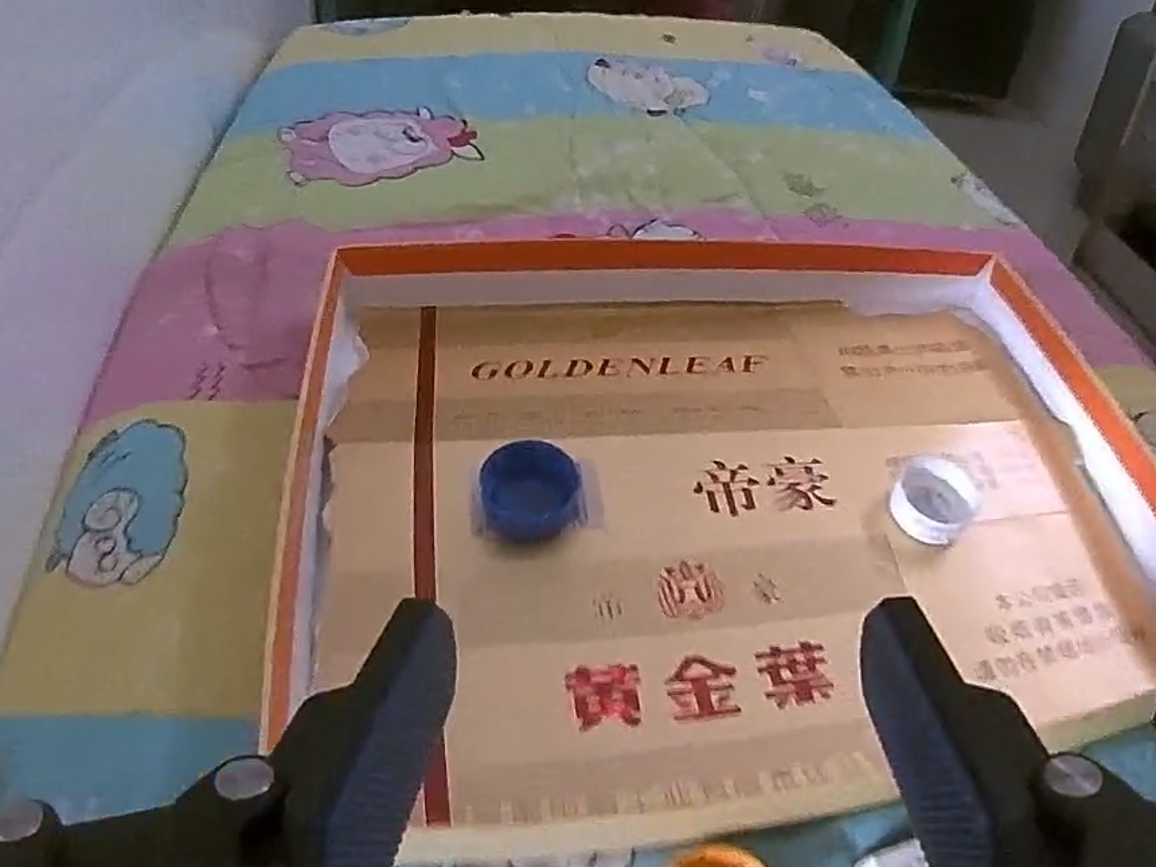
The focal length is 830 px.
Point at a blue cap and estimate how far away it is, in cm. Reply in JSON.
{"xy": [524, 481], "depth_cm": 25.0}
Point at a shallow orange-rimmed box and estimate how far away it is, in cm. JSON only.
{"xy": [659, 670], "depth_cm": 22.2}
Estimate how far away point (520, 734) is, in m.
0.203
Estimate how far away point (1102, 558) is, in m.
0.273
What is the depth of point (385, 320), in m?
0.320
